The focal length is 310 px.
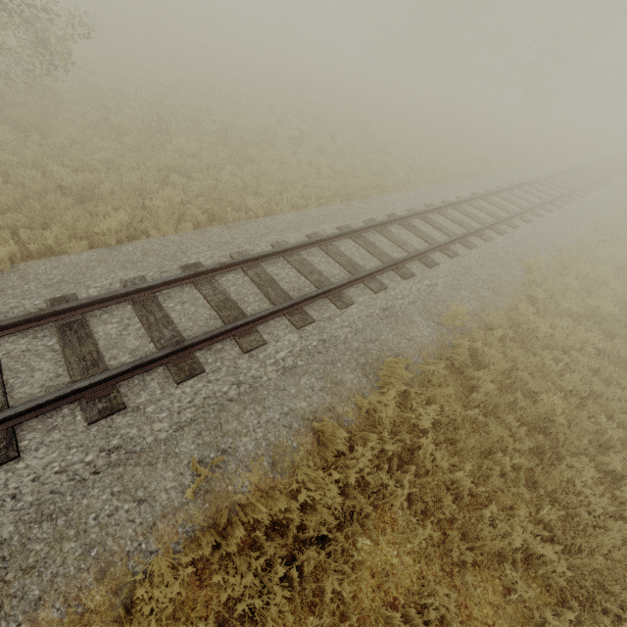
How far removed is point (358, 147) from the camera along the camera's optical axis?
15.9 m

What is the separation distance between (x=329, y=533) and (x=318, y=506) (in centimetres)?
37

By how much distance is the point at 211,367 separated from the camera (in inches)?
187

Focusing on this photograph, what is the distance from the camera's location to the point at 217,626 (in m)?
3.35

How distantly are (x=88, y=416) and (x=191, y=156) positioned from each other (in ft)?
34.4

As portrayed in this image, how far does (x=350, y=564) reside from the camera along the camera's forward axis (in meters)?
3.77

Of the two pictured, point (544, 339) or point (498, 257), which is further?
point (498, 257)

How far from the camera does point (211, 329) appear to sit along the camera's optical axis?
17.4 feet

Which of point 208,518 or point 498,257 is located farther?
point 498,257

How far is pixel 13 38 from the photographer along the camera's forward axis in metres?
17.9

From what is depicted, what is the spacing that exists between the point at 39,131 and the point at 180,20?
103 feet

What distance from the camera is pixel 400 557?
13.4 feet

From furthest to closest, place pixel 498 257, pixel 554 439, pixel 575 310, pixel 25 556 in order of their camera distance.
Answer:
pixel 498 257 → pixel 575 310 → pixel 554 439 → pixel 25 556

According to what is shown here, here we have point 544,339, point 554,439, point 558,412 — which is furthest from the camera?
point 544,339

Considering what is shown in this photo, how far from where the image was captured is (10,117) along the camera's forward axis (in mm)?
10062

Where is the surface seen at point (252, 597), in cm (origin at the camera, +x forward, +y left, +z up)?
(341, 67, -309)

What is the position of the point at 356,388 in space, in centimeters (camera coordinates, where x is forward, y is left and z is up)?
(524, -71, -125)

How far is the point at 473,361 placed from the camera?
22.7 ft

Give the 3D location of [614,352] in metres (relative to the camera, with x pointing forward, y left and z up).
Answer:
(7.38, -7.09, -0.91)

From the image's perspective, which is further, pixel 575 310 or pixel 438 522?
pixel 575 310

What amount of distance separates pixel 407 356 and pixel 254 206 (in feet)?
20.8

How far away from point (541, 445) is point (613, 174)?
84.3 feet
